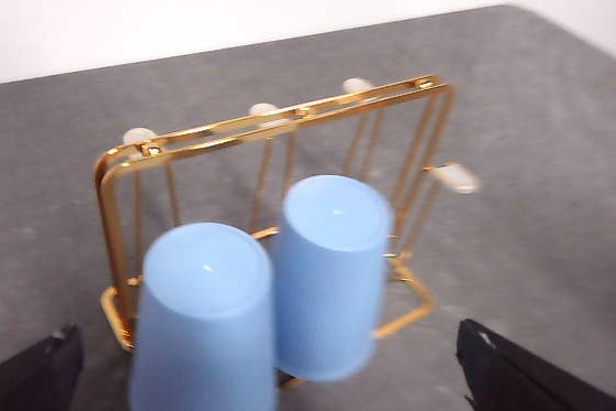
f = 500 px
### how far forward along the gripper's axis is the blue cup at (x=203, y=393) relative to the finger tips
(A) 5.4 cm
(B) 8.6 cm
(B) 8.6 cm

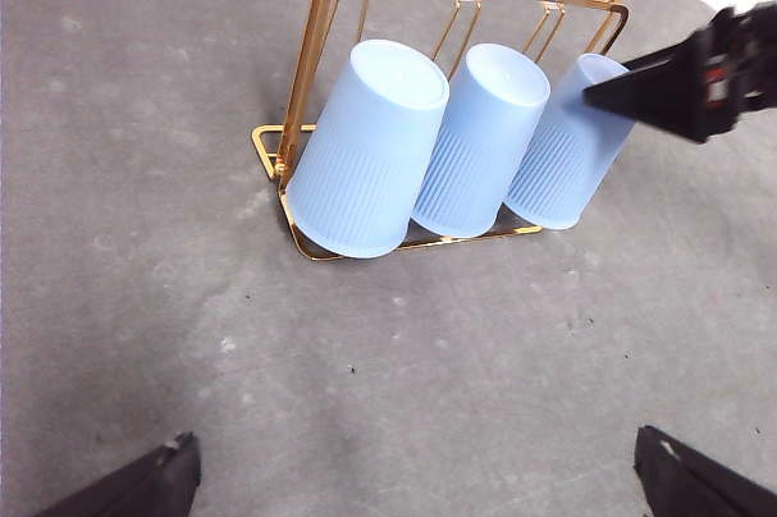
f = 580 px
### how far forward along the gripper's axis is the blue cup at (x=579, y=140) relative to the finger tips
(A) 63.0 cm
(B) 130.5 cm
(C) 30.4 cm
(C) 30.4 cm

